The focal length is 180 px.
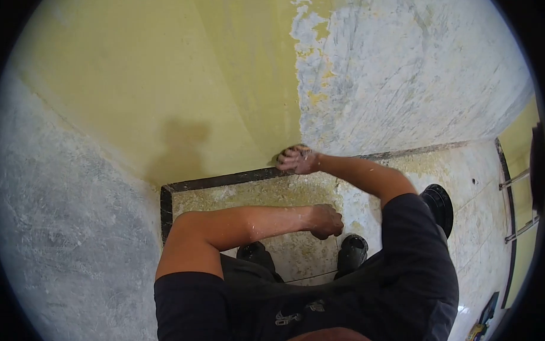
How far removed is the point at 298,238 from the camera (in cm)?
67.7

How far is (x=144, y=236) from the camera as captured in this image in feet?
1.599

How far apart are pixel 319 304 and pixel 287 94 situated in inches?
15.66

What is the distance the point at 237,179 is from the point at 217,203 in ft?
0.455

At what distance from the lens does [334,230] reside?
0.379 metres

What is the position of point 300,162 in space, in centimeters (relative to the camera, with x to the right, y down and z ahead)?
(8.3, -2.5, 54.2)

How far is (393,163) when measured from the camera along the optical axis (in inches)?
30.20

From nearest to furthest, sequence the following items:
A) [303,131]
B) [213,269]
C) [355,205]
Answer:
1. [213,269]
2. [303,131]
3. [355,205]

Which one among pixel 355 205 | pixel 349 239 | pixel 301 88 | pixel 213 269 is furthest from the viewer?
pixel 355 205

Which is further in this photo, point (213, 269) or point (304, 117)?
point (304, 117)

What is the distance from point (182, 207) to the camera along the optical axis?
730 mm

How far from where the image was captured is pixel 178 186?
70.7 cm

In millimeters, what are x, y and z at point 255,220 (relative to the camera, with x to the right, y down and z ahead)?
(-28, 83, 294)

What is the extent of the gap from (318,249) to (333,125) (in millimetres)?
473

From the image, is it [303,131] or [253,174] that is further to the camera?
[253,174]

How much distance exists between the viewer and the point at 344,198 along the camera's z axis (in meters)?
0.724

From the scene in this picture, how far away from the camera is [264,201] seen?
0.732m

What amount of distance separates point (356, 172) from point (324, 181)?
14.76 inches

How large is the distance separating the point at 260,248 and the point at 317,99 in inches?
21.44

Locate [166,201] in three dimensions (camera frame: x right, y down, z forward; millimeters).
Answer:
(-464, 137, 692)

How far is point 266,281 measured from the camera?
0.322 metres

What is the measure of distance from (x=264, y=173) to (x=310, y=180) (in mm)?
196

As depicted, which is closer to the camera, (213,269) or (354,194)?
(213,269)
